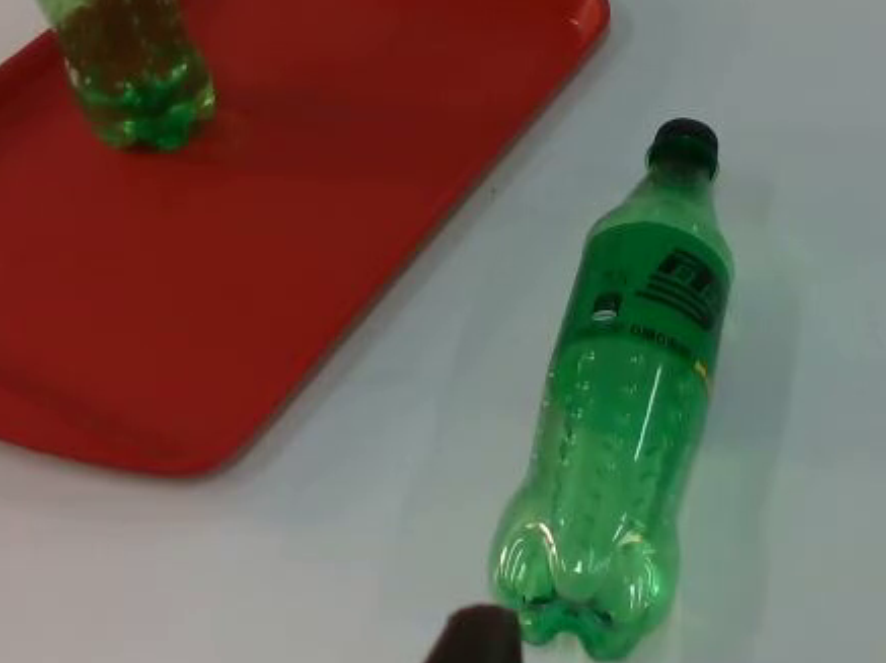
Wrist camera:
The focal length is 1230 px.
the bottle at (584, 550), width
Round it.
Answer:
I'd say 0.06 metres.
